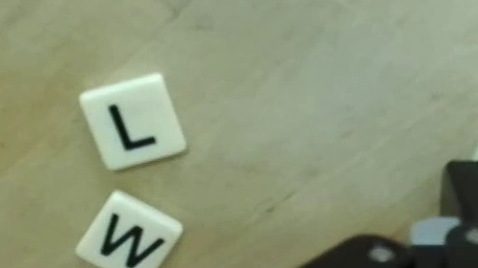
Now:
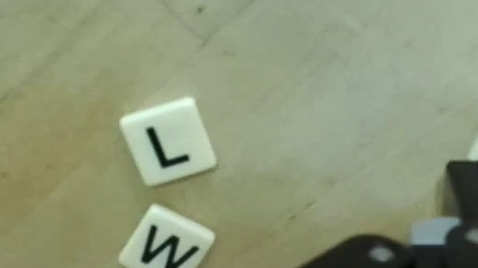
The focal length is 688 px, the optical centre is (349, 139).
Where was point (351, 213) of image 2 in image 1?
[332, 207]
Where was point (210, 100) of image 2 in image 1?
[180, 78]
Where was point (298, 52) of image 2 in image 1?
[279, 28]
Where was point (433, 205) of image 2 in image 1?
[429, 203]
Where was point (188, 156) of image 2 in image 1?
[155, 139]
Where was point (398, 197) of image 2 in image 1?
[386, 191]
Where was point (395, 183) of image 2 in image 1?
[383, 176]
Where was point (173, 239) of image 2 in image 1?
[137, 230]
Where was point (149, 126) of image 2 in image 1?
[112, 104]
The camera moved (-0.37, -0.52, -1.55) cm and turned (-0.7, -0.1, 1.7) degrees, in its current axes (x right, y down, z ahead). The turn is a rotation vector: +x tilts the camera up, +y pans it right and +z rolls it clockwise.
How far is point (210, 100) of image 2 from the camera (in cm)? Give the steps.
Match in image 1: (180, 78)
Lens distortion: small
Without the rotation = (180, 78) rotated by (0.7, 0.1, -1.7) degrees = (179, 75)
Shift in x = 179 - 210 = -31 px
Pixels from centre = 179 - 349 = -170 px
Depth = (focal length * move right - pixels from centre * move ahead) / shift = (688 * (-0.37) - (-170) * (-1.55)) / (-31) = (-254.56 - 263.5) / (-31) = -518.06 / (-31) = 16.7 cm
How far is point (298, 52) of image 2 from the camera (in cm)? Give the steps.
Match in image 1: (279, 28)
Lens distortion: small
Without the rotation = (279, 28) rotated by (0.7, 0.1, -1.7) degrees = (277, 21)
Shift in y = 21 - 52 = -31 px
Pixels from centre = 21 - 139 = -118 px
Depth = (focal length * move down - pixels from centre * move ahead) / shift = (688 * (-0.52) - (-118) * (-1.55)) / (-31) = (-357.76 - 182.9) / (-31) = -540.66 / (-31) = 17.4 cm
